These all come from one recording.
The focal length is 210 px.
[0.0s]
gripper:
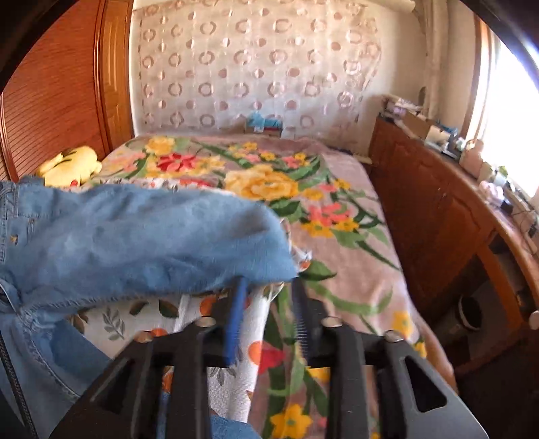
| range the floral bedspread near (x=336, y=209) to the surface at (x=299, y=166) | 33cm |
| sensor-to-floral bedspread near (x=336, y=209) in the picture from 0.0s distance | 74cm |
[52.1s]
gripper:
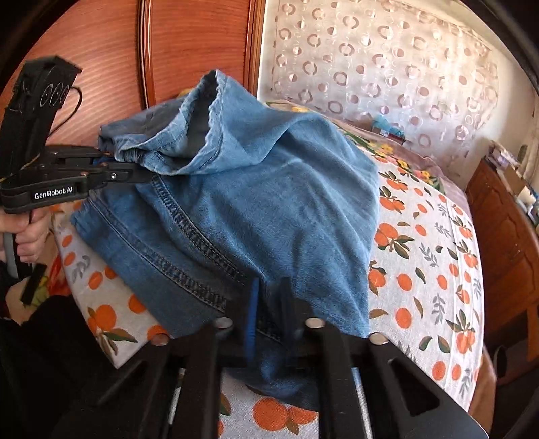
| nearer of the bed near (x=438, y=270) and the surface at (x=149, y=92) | the bed near (x=438, y=270) |
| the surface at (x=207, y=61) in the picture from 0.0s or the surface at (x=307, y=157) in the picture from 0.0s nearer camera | the surface at (x=307, y=157) in the picture from 0.0s |
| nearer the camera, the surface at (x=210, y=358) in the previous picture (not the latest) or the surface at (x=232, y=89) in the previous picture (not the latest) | the surface at (x=210, y=358) in the previous picture (not the latest) |
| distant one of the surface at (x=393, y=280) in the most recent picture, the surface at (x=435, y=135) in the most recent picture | the surface at (x=435, y=135) in the most recent picture |
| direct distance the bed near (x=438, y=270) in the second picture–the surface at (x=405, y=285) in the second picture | 8cm |
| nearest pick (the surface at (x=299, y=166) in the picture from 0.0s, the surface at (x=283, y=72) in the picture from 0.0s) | the surface at (x=299, y=166) in the picture from 0.0s |
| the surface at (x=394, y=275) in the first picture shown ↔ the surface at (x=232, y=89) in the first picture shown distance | 174cm |
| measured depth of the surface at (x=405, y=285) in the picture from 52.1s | 19cm |
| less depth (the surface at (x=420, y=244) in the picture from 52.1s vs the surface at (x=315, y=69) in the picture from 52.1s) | the surface at (x=420, y=244) in the picture from 52.1s |
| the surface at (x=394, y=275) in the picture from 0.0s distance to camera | 50cm |
